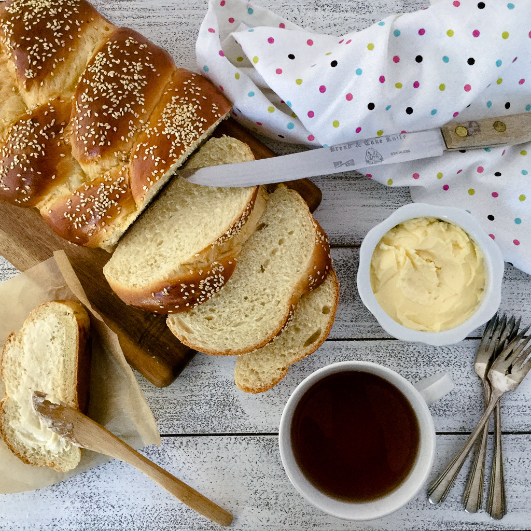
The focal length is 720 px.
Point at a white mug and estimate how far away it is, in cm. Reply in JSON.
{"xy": [419, 466], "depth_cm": 47.8}
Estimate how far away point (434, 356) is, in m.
0.538
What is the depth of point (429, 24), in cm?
49.1
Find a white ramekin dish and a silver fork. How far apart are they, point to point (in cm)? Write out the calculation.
White ramekin dish: at (489, 264), depth: about 49.1 cm
Silver fork: at (481, 369), depth: about 52.7 cm
Difference across the image: about 7.7 cm
Depth difference = 52.7 - 49.1 = 3.6 cm
Straight-line distance = sqrt(difference across the image^2 + depth difference^2) = sqrt(7.7^2 + 3.6^2) = 8.5 cm
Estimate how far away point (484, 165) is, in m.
0.514
